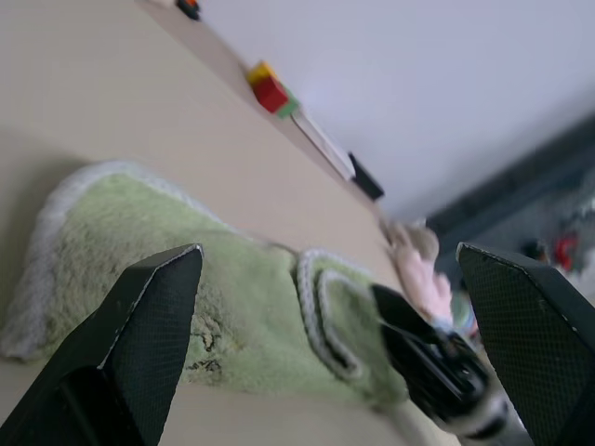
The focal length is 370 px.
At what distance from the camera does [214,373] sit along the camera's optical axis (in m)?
0.16

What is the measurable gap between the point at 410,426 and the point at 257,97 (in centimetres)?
51.6

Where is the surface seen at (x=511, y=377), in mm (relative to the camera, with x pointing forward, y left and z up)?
(77, -46, -33)

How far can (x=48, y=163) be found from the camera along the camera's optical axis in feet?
0.51

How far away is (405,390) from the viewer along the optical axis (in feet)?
1.03

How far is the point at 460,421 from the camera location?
0.27 m

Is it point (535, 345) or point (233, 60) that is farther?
point (233, 60)

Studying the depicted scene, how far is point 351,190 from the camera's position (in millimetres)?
828

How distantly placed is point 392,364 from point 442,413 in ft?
0.17

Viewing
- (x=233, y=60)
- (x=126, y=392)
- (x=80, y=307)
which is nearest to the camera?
(x=126, y=392)

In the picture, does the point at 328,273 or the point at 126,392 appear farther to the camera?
the point at 328,273

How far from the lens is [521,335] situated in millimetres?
74

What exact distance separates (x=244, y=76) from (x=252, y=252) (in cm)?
49.6

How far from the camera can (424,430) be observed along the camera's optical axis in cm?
35.8

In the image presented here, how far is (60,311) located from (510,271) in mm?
131

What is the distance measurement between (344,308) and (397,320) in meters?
0.07

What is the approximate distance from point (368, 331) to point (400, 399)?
8.8 cm

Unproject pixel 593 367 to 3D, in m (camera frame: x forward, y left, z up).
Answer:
(0.057, -0.047, -0.023)

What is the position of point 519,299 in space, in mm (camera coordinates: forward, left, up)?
(74, -45, -15)

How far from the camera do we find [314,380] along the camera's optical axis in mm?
219

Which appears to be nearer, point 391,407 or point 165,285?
point 165,285

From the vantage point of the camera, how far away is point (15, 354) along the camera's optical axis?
4.28 inches

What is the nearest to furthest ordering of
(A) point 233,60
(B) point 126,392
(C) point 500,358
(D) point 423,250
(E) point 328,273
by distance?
(B) point 126,392
(C) point 500,358
(E) point 328,273
(A) point 233,60
(D) point 423,250
